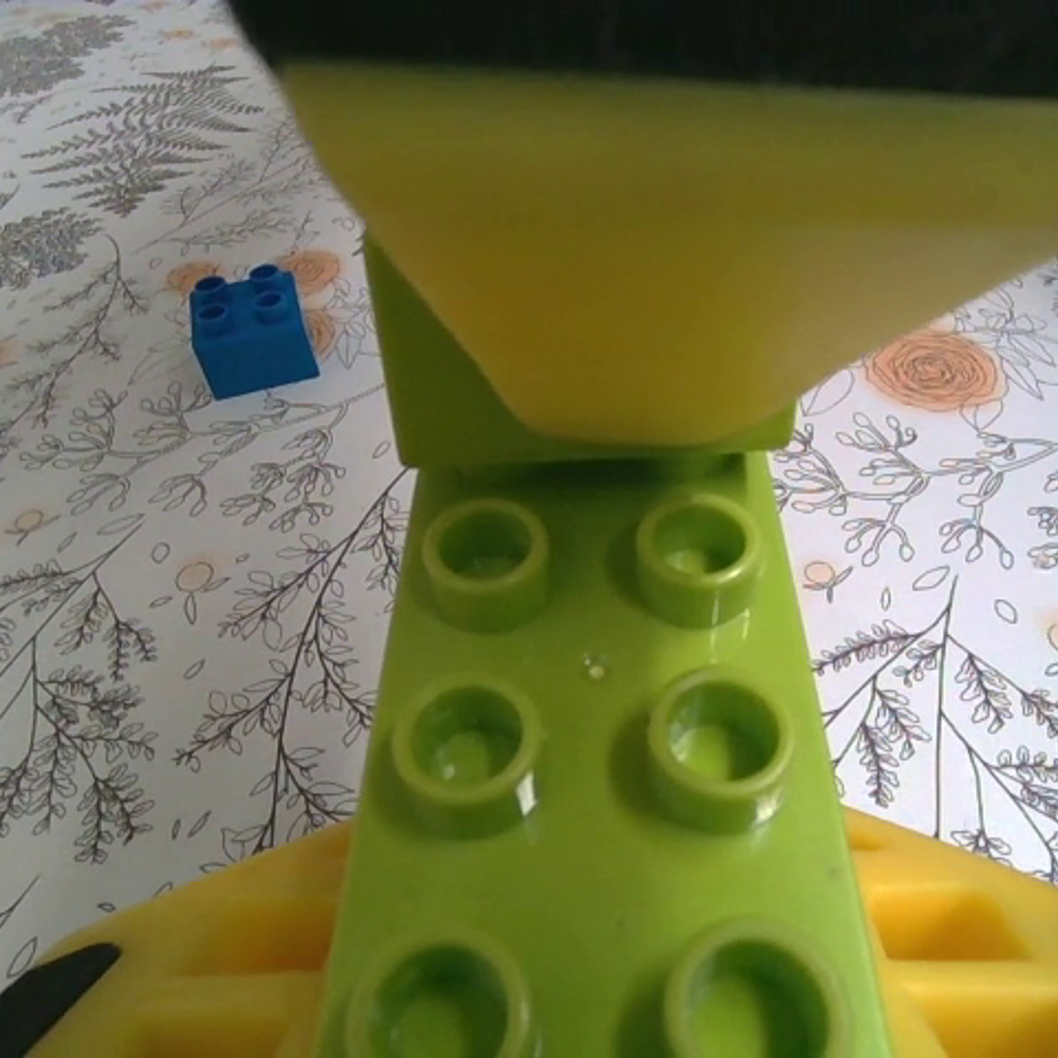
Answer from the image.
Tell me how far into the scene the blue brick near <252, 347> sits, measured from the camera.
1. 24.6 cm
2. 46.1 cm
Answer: 1.
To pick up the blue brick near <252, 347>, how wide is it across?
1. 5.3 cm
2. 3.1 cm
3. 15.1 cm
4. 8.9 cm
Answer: 2.
